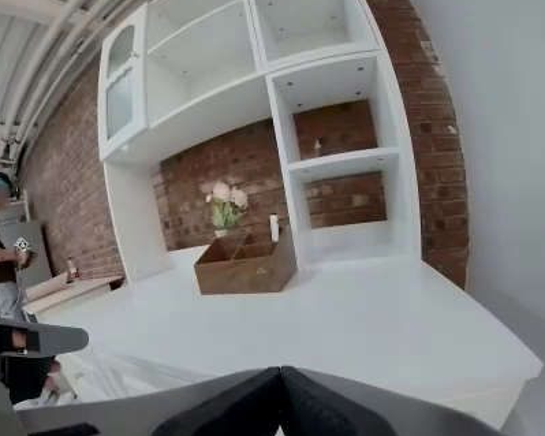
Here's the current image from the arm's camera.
Operator: the camera and the desk at (387, 316) more than 3.5 in apart? Answer in JSON.
Robot: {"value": true}
Operator: quick q: the spot at pixel (433, 245) under 14 in from the cam? Answer in JSON.
Robot: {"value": false}
Operator: How much distance separates the camera from the spot at pixel (388, 175)? Measure in inches. A rough figure will do. Answer in JSON.
Robot: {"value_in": 22}
Operator: Along the viewing direction, how far away is the spot at pixel (394, 164)? Measure in inches. A rough figure will do. Answer in JSON.
Robot: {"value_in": 19}
Operator: Tell me if the spot at pixel (348, 362) is beyond 4 in from the camera. Answer in JSON.
Robot: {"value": true}
Operator: What's the range from the camera to the spot at pixel (235, 155)? Measure in inches. A rough figure will do. Answer in JSON.
Robot: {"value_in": 34}
Operator: I want to know how far the spot at pixel (105, 133) is from the camera. Measure in inches. A rough figure will do. Answer in JSON.
Robot: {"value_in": 27}
